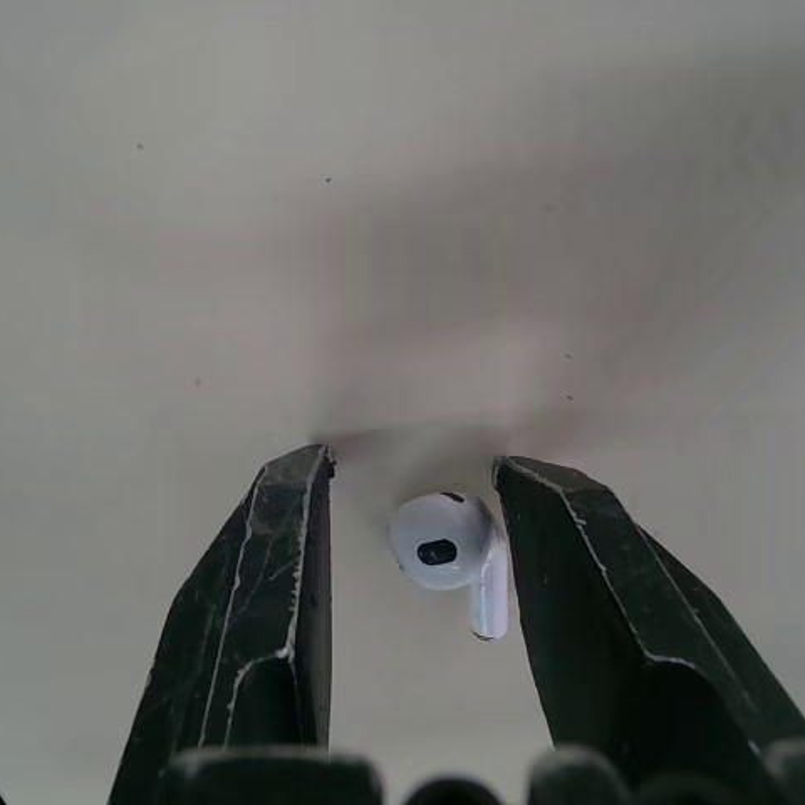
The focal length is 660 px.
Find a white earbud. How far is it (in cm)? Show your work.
Pixel: (448, 545)
Edge pixels: (436, 589), (494, 521)
Size in the image = √((494 - 436)² + (589 - 521)²) = 89 px
True size ≈ 1.5 cm
Depth = focal length × true size / size in the image = 660 × 1.5 / 89 = 11.1 cm
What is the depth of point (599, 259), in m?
0.094
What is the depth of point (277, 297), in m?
0.098
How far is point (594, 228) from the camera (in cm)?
9.2
